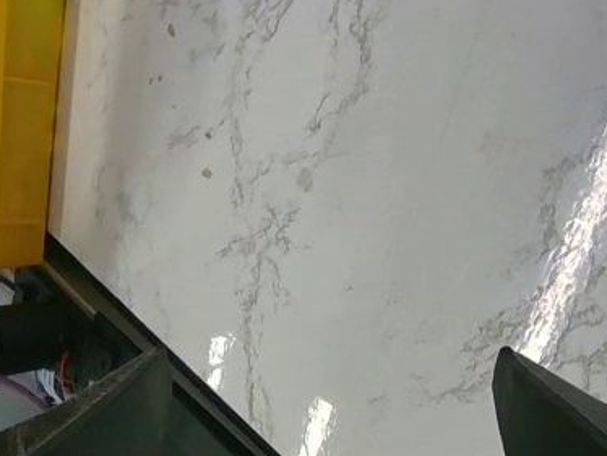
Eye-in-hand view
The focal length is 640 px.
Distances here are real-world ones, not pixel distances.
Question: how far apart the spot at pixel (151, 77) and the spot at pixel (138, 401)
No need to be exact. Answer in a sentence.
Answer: Measured point to point, the spot at pixel (151, 77) and the spot at pixel (138, 401) are 38 centimeters apart.

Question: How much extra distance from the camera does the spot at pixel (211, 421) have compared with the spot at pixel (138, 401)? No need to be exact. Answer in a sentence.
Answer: The extra depth of the spot at pixel (211, 421) over the spot at pixel (138, 401) is 31 centimeters.

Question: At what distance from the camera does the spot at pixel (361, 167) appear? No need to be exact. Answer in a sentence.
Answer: The distance between the lens and the spot at pixel (361, 167) is 33 centimeters.

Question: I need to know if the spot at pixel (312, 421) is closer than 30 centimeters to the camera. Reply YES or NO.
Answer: NO

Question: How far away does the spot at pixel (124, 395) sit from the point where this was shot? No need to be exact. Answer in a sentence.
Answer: By my estimate, the spot at pixel (124, 395) is 12 centimeters from the camera.

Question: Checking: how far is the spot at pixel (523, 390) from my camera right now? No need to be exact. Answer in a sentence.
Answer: Measured from the camera, the spot at pixel (523, 390) is 12 centimeters away.

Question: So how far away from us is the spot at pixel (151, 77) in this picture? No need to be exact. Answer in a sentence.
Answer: The camera sees the spot at pixel (151, 77) at a depth of 47 centimeters.

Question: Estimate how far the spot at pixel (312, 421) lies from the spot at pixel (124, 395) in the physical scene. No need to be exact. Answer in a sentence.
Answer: A string stretched from the spot at pixel (124, 395) to the spot at pixel (312, 421) would measure 27 centimeters.

